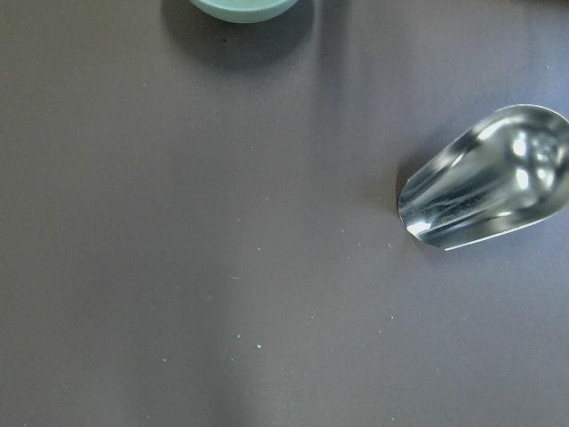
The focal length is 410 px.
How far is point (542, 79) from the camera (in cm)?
38.0
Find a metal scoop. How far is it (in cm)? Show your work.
Location: (499, 180)
Opposite edges: (470, 129), (506, 232)
Size in pixels = √((506 - 470)² + (232 - 129)²) = 109 px
Physical size ≈ 9.2 cm
Depth = focal length × physical size / size in pixels = 410 × 9.2 / 109 = 34.6 cm
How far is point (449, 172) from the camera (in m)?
0.342
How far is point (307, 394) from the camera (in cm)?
35.0
